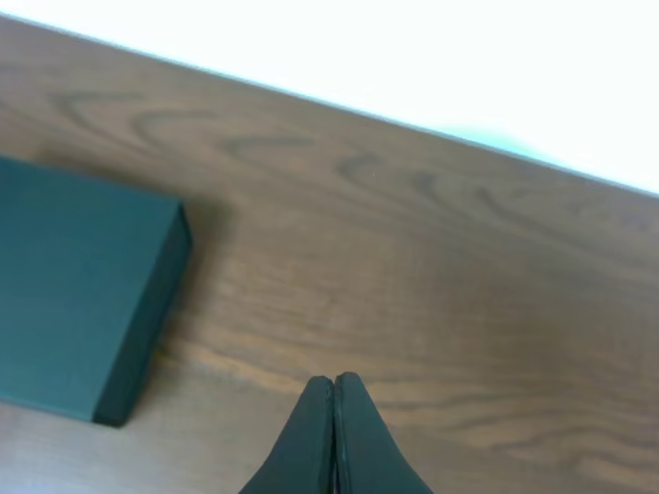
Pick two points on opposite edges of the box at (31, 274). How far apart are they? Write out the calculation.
True size ~ 18.3 cm
Edges: (2, 400), (56, 170)
Apparent size = sqrt((56 - 2)**2 + (400 - 170)**2) = 236 px
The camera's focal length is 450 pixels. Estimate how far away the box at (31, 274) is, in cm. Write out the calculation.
Depth = focal length * true size / apparent size = 450 * 18.3 / 236 = 34.9 cm
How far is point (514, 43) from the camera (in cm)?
45.7
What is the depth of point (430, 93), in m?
0.533
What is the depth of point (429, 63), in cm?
49.9
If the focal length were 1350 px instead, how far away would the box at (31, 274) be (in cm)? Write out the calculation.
Depth = focal length * true size / apparent size = 1350 * 18.3 / 236 = 104.7 cm
